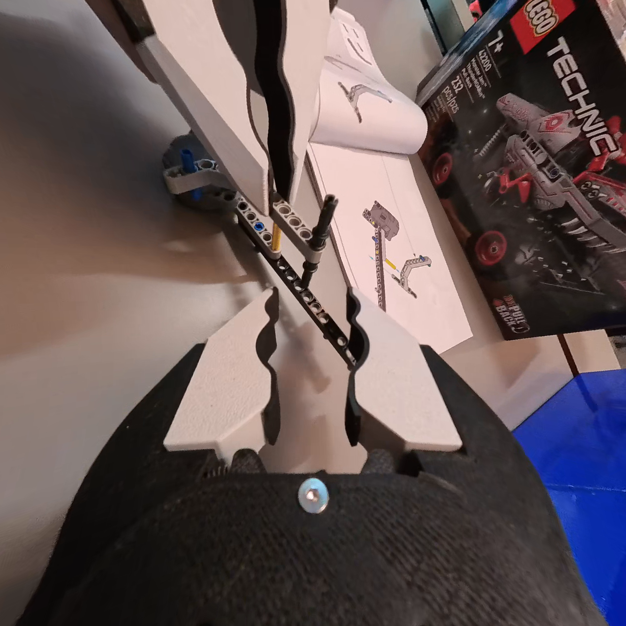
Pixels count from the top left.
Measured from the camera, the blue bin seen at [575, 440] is 20.5 cm away.
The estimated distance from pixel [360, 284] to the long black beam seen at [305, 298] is 7.1 cm.
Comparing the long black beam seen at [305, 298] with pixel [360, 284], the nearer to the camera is the long black beam seen at [305, 298].
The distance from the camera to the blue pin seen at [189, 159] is 11.5 cm.
